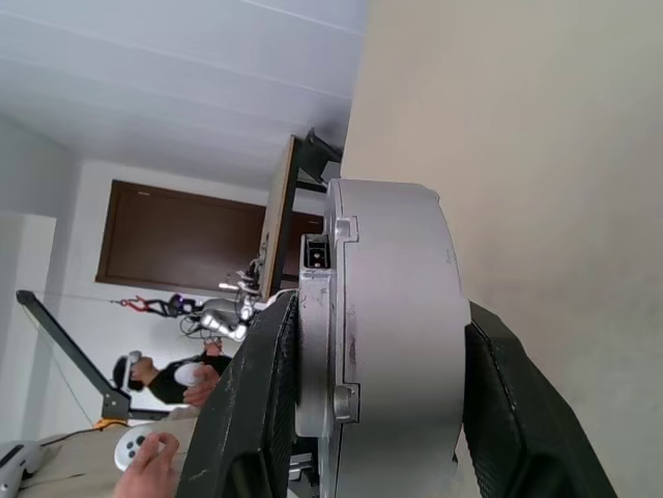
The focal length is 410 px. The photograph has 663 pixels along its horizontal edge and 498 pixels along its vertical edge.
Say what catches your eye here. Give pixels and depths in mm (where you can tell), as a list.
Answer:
- lid (314,342): 82 mm
- silver wall (398,310): 76 mm
- person (135,374)

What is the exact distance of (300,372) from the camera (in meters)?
0.08

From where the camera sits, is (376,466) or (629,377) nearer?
(376,466)

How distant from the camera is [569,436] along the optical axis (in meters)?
0.06

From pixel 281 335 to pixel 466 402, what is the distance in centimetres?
4.0

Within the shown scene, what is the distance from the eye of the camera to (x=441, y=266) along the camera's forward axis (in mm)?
82

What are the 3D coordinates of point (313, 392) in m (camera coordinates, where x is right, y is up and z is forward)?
(-0.003, -0.029, 0.082)

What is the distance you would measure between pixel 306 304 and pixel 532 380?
43mm

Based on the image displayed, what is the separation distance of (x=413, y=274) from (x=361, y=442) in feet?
0.11

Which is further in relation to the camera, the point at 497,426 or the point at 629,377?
the point at 629,377

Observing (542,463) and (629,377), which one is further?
(629,377)

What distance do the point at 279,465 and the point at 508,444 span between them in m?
0.04

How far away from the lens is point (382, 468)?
7.8cm

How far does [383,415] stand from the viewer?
7.5 centimetres

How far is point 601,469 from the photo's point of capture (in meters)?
0.06

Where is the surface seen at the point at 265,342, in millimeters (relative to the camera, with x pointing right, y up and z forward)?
(-11, -17, 74)

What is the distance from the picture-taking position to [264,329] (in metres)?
0.08

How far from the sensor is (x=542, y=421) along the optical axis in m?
0.06
